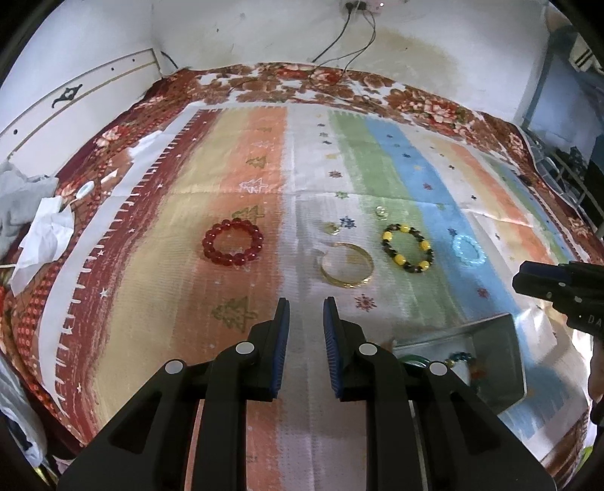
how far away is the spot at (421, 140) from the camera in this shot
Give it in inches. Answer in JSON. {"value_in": 22.9}
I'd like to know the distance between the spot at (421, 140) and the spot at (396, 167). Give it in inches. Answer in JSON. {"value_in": 10.6}
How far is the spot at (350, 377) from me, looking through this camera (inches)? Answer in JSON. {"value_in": 2.7}
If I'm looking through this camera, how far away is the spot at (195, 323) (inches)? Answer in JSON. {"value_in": 7.6}
